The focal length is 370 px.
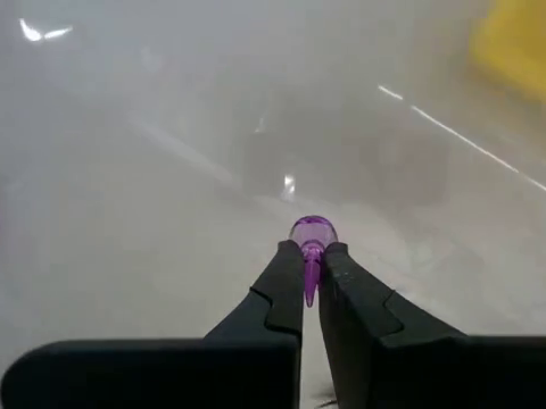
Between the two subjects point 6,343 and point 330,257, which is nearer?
point 330,257

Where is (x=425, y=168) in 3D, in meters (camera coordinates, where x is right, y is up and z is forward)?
(0.074, 0.017, 0.177)

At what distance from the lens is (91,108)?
19.6cm

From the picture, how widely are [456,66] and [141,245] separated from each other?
0.606ft

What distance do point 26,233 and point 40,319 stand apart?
2.25 inches

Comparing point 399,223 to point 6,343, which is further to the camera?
point 6,343

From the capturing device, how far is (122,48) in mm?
185

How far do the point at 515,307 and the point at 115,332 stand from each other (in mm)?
227

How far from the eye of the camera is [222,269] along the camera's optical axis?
0.21 metres

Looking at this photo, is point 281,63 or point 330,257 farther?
point 281,63

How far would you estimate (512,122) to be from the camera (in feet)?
0.54

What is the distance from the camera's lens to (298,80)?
0.18m

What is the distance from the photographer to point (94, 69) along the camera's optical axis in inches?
7.50

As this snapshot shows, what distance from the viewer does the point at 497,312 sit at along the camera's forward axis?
0.19 metres

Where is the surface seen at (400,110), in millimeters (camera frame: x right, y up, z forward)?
(60, 44, 172)

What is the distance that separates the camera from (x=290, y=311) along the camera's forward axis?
0.221 ft

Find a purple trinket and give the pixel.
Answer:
(311, 236)

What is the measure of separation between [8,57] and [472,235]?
0.26 metres
